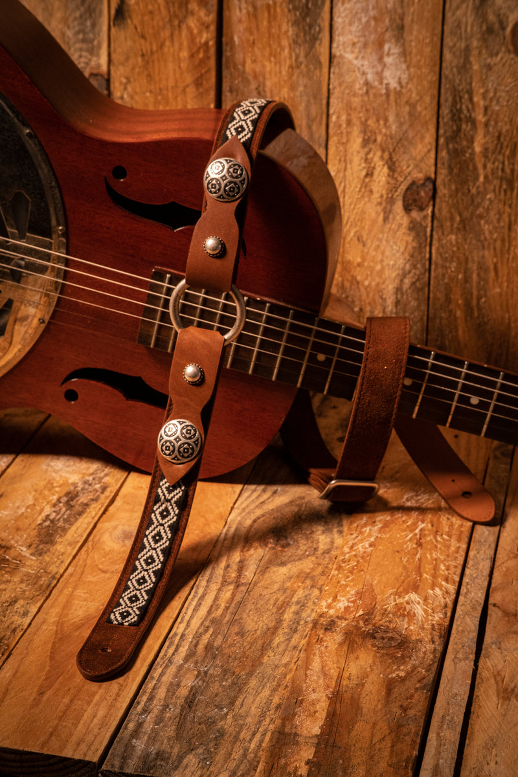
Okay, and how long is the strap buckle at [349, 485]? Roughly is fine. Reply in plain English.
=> I'd guess 4 cm.
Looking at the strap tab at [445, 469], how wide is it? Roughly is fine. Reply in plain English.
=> 3 cm or so.
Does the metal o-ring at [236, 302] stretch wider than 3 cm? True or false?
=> True.
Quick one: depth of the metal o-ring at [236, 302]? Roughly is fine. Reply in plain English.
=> About 74 cm from the camera.
